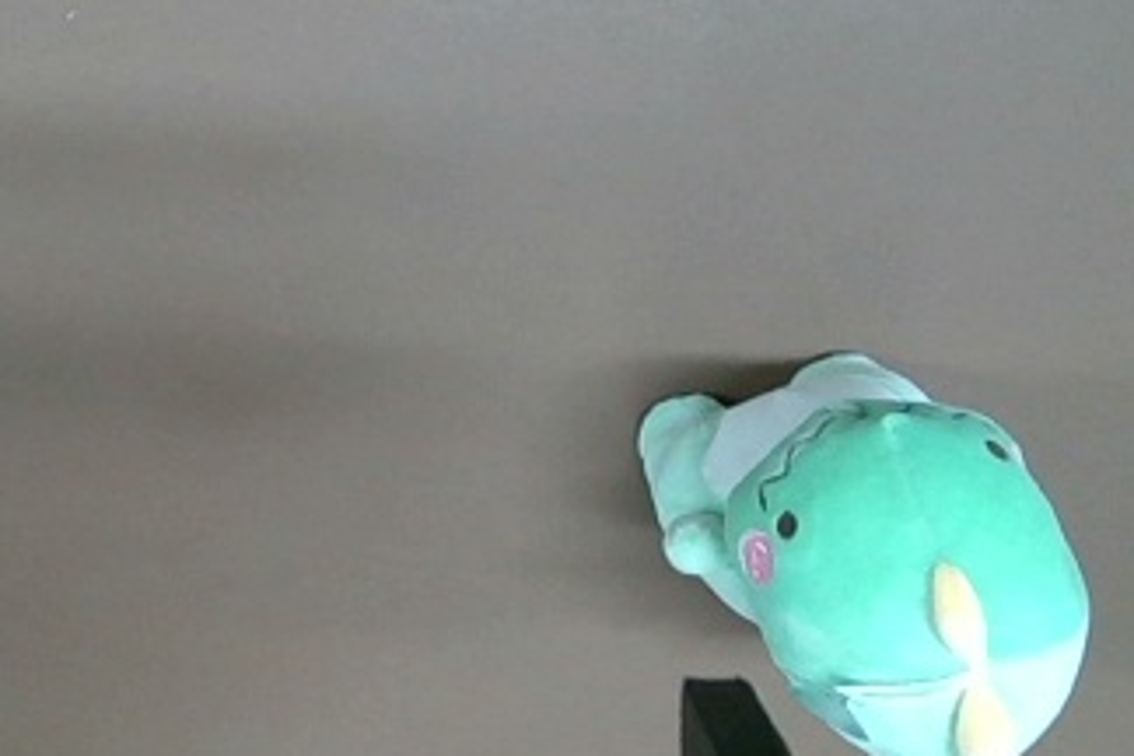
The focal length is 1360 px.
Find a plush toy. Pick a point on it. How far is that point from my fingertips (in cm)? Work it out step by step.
Where the fingertips would meet: at (283, 708), depth ≈ 16.4 cm
Plush toy: at (873, 523), depth ≈ 39.3 cm
Forward = object depth - fingertip depth = 39.3 - 16.4 = 22.9 cm
Right of the fingertips ≈ 15.7 cm
Down from the fingertips ≈ 3.0 cm
Straight-line distance = √(forward² + right² + down²) = √(22.9² + 15.7² + 3.0²) = 27.9 cm
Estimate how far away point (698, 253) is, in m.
0.55
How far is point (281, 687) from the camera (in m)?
0.59
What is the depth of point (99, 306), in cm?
56.1
